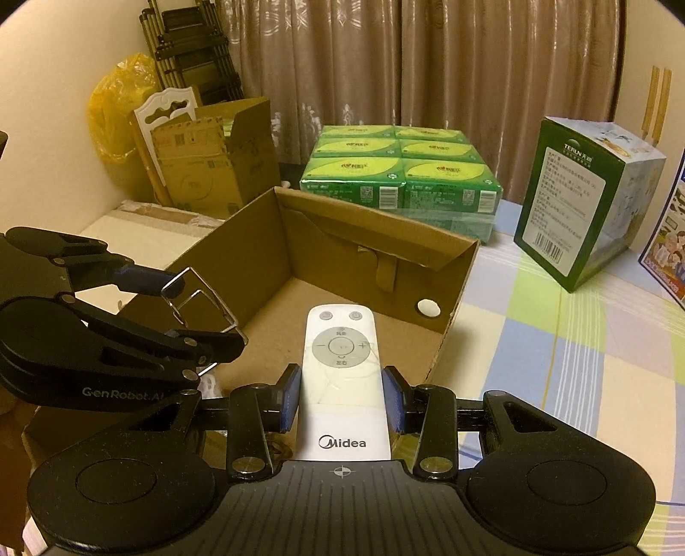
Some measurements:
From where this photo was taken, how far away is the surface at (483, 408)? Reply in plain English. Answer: The surface at (483, 408) lies at roughly 3.3 inches from the camera.
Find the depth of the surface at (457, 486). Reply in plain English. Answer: The camera depth at the surface at (457, 486) is 2.1 inches.
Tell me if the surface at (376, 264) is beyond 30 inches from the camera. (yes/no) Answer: No.
